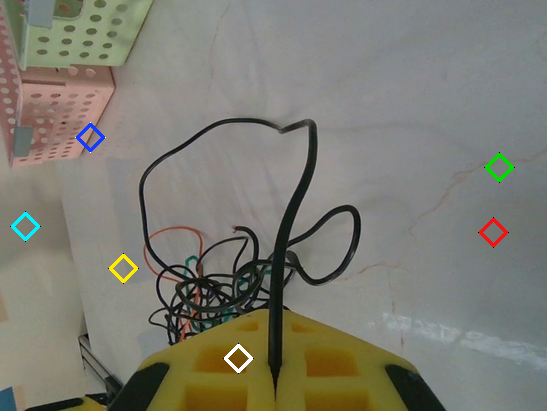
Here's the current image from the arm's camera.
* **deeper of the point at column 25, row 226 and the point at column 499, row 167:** point at column 25, row 226
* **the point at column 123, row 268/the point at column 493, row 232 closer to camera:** point at column 493, row 232
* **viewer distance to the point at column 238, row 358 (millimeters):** 71
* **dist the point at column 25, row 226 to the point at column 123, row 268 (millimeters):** 406
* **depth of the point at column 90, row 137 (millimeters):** 436
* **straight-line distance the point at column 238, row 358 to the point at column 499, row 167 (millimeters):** 101
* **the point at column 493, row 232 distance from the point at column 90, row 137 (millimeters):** 460
